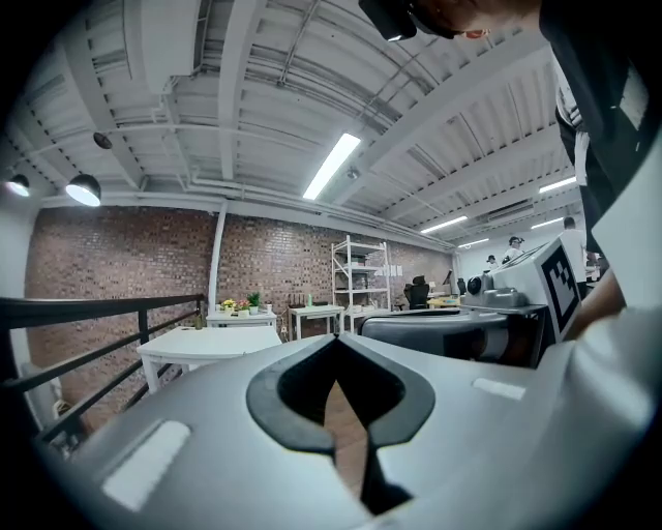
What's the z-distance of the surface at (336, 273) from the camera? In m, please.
2.85
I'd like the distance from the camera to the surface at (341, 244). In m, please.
2.86
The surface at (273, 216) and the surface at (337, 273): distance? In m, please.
1.52
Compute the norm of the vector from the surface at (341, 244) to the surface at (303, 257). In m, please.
0.74
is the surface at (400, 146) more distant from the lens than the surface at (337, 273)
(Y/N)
N.
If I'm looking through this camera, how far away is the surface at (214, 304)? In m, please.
1.84
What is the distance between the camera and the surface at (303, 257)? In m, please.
2.63
